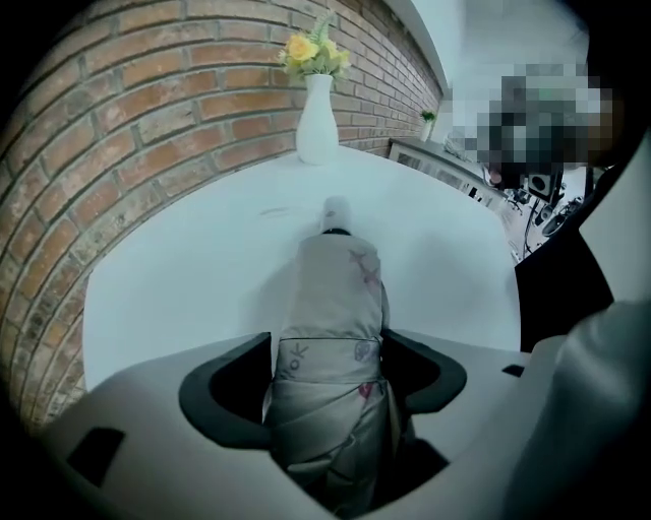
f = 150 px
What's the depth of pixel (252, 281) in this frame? 0.142 m
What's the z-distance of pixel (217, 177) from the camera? 0.281 m
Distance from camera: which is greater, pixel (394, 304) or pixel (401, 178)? pixel (401, 178)
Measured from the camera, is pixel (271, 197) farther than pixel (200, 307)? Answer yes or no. yes
